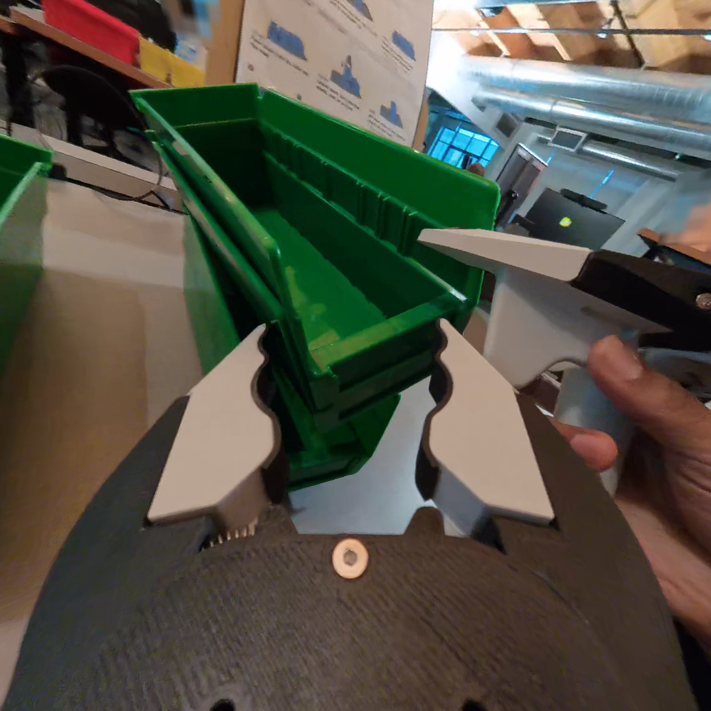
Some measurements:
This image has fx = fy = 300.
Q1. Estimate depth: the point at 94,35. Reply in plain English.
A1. Around 111.7 cm.

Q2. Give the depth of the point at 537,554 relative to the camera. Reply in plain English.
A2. 5.4 cm.

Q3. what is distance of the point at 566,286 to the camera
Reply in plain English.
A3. Estimated at 11.5 cm.

